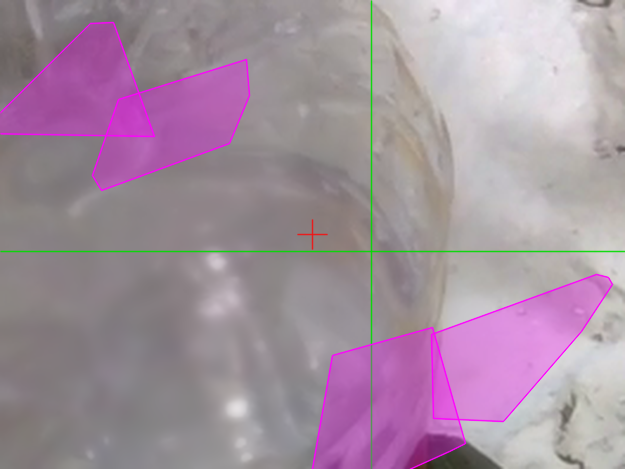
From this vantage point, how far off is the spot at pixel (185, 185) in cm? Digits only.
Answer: 9.4
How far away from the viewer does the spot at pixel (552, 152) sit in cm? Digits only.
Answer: 18.5
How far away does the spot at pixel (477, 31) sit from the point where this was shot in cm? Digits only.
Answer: 16.7
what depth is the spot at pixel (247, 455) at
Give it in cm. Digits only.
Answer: 8.9
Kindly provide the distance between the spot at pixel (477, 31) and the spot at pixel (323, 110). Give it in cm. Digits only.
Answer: 7.3
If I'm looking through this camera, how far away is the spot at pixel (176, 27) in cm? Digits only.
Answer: 10.1
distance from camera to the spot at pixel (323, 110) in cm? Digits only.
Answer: 10.1
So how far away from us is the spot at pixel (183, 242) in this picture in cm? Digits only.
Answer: 9.1
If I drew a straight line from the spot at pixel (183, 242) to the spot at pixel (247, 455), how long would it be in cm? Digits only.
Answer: 2.0
